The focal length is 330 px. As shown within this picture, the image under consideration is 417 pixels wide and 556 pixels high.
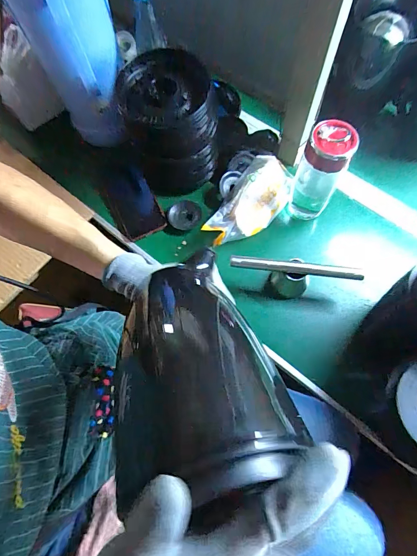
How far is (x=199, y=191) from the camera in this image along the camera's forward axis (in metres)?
0.63

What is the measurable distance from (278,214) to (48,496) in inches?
20.72

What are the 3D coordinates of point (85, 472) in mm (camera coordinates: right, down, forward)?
(-139, 220, 373)

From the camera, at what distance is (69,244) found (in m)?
0.35

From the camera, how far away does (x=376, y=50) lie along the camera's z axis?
591mm

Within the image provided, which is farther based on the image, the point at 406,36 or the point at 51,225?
the point at 406,36

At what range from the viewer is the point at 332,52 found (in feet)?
1.52

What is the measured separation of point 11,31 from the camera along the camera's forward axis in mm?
487

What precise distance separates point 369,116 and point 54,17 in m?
0.60

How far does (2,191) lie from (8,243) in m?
0.24

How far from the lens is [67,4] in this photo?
16.36 inches

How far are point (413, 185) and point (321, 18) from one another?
1.218 feet

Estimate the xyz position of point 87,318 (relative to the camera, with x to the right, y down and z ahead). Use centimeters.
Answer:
(-18.2, 6.1, 49.8)

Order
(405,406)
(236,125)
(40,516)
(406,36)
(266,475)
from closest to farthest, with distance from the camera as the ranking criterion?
(266,475) < (40,516) < (405,406) < (406,36) < (236,125)

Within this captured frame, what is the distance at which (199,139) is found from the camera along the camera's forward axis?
1.700 ft

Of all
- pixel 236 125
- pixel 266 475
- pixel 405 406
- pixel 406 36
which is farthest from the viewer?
pixel 236 125

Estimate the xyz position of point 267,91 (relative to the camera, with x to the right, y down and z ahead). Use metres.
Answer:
(0.114, -0.359, 0.636)

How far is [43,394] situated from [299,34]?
0.62m

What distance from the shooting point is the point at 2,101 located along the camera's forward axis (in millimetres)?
596

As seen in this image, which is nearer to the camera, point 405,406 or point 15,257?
point 405,406

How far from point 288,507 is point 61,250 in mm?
318

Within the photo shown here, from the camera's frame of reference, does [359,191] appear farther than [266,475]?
Yes

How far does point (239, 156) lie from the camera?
61.0 cm
